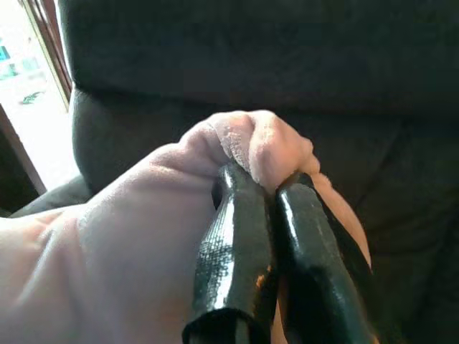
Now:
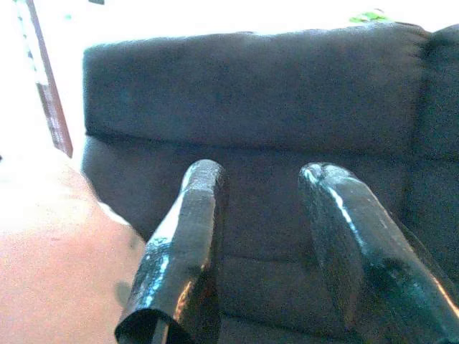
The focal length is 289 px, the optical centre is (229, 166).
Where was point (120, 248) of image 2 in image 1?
hidden
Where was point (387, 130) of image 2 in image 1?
out of view
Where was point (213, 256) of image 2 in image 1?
on the gripper
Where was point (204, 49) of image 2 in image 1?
out of view
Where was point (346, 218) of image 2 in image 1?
on the gripper
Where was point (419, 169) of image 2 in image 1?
out of view
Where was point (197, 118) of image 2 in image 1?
[208, 71]
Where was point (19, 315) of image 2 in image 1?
out of view
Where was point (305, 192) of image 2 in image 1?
on the gripper
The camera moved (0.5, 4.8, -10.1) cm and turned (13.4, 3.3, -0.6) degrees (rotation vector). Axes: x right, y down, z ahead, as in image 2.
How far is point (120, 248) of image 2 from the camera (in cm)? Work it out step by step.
Same point in image 1: hidden, so can't triangulate
Depth: about 42.3 cm
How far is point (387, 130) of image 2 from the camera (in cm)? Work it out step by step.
Same point in image 1: out of view, so can't triangulate
Depth: about 43.4 cm
